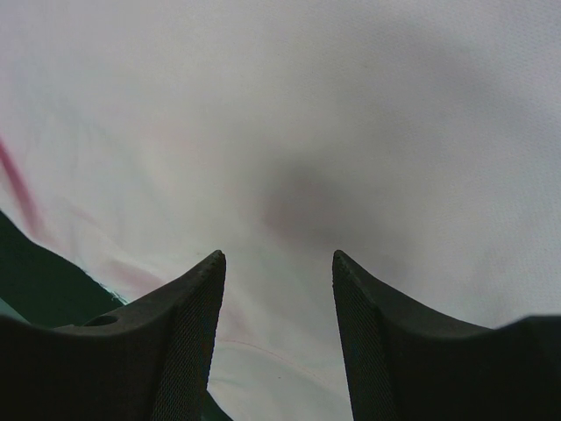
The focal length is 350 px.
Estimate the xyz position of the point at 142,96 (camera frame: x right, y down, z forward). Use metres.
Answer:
(-0.075, -0.064, 0.185)

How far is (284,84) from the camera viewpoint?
15.5 centimetres

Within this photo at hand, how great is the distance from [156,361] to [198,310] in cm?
3.2

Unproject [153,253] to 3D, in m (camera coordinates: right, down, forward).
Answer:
(-0.083, 0.026, 0.226)

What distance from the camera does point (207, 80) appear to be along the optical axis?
168mm

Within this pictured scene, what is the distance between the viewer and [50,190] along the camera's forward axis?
244mm

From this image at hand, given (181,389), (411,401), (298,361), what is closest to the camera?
(411,401)

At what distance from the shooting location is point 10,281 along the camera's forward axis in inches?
12.53

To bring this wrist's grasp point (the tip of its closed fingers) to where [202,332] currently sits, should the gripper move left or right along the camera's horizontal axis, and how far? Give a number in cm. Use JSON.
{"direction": "left", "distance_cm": 2.2}

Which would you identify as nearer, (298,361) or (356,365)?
(356,365)

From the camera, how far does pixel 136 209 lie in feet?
0.716

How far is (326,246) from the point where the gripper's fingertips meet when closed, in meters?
0.038

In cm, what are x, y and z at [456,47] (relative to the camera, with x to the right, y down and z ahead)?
(6.5, -6.2, 12.6)

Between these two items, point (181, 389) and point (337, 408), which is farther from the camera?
point (337, 408)

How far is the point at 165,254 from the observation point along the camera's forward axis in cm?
22.2

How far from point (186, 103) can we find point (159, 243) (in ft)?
0.305

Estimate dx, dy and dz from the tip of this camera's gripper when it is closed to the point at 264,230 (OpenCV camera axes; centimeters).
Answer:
(-0.8, -1.0, 3.9)

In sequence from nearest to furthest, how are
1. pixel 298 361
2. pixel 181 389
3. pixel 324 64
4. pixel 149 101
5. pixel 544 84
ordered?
pixel 181 389 < pixel 544 84 < pixel 324 64 < pixel 149 101 < pixel 298 361

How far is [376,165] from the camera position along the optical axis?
0.502 feet

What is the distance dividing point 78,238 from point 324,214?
0.191 metres

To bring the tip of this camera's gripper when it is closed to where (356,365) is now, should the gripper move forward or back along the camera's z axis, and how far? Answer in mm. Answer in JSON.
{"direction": "back", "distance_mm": 50}

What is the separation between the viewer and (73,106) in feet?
0.677

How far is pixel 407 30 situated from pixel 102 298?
0.903 feet

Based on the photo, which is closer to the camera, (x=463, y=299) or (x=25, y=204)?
(x=463, y=299)

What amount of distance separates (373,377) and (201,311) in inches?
2.03

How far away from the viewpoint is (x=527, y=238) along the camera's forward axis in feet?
0.462

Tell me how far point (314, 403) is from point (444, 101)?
19.6 cm
